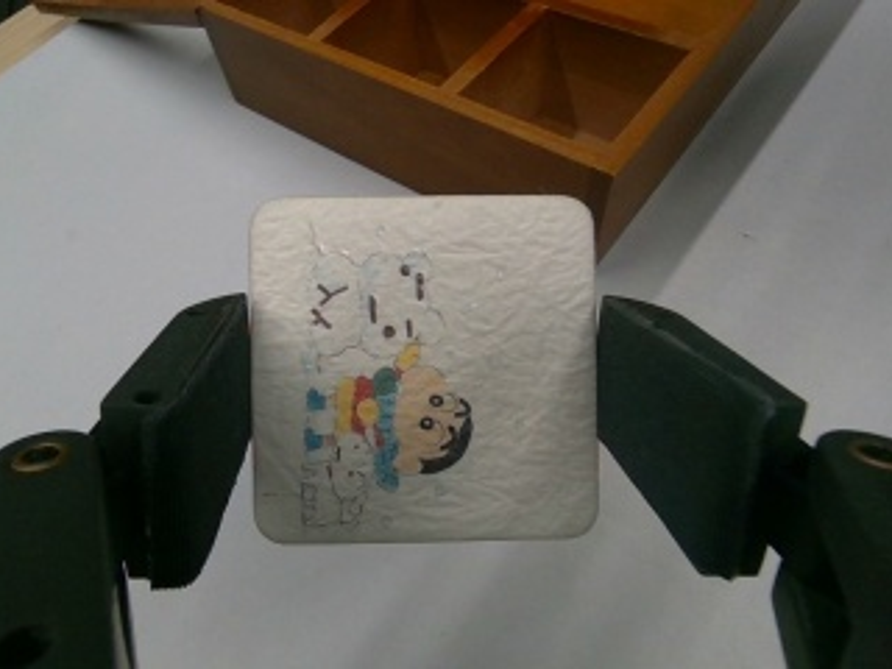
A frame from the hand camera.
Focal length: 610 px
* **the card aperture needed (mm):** 51
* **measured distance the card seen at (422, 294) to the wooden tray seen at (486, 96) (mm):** 154
